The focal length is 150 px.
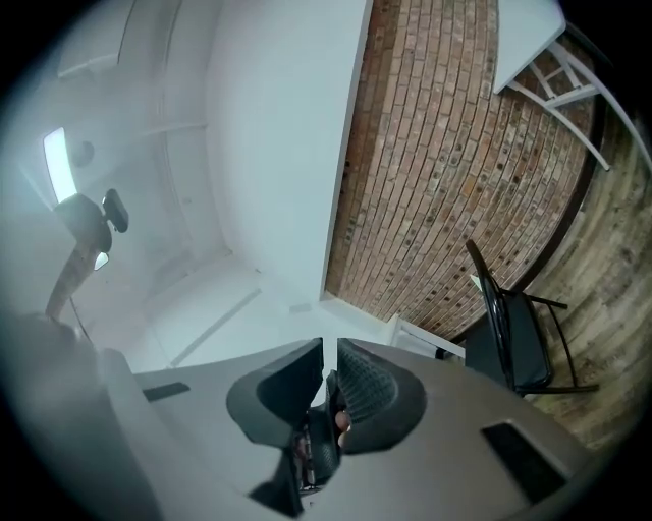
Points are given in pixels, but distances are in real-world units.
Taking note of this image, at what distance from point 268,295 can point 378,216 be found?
1.34m

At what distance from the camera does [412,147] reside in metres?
0.62

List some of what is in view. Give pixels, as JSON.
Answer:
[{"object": "chair", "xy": [520, 335]}]

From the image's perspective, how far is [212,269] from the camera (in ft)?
5.72

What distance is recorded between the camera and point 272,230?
1296 millimetres

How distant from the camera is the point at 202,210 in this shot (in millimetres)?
1492

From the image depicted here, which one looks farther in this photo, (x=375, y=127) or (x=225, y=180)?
(x=225, y=180)

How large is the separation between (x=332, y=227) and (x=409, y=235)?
505 millimetres

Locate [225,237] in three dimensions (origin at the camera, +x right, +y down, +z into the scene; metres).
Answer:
(-1.480, -0.369, 1.914)

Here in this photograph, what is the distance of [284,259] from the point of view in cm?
143.3

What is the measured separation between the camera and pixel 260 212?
1253 mm

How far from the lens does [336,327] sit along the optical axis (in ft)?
4.46

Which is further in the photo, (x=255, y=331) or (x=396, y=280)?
(x=255, y=331)

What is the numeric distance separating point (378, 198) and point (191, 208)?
197.8cm

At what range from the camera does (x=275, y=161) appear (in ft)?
2.96

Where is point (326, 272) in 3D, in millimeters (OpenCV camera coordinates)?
(-30, 76, 1328)

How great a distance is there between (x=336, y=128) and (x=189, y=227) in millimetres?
1918

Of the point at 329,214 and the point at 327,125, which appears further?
the point at 329,214
